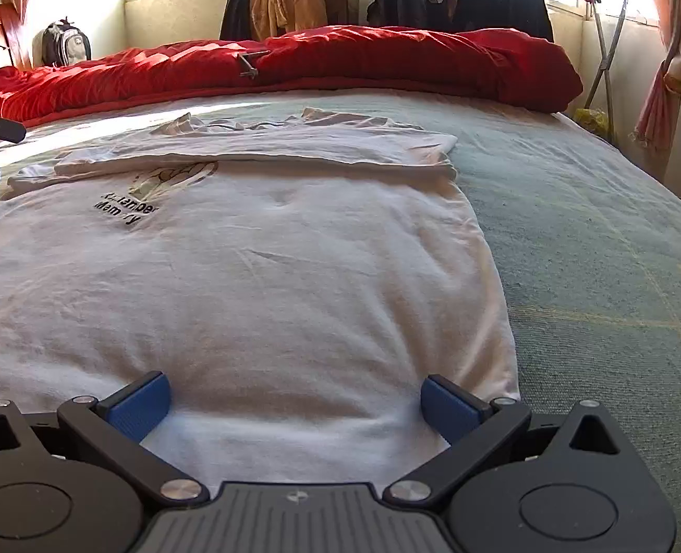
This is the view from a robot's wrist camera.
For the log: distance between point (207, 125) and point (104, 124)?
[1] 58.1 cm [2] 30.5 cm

[2] 30.5 cm

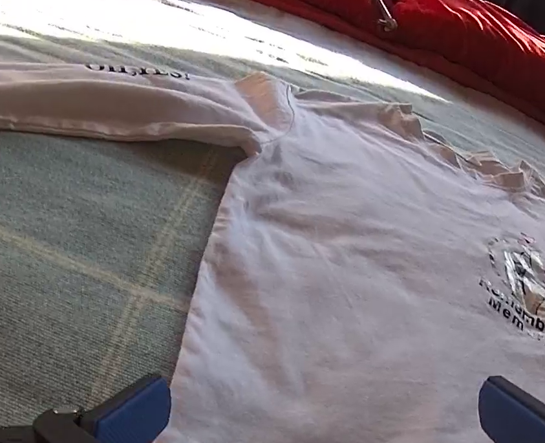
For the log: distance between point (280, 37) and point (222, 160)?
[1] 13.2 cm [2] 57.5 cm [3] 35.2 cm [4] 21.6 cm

[3] 35.2 cm

